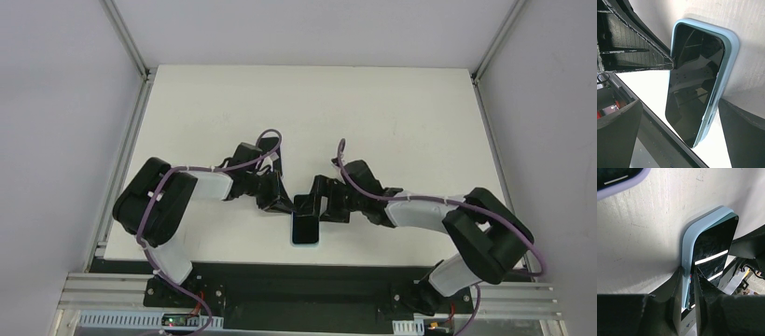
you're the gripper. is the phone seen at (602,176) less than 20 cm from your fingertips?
Yes

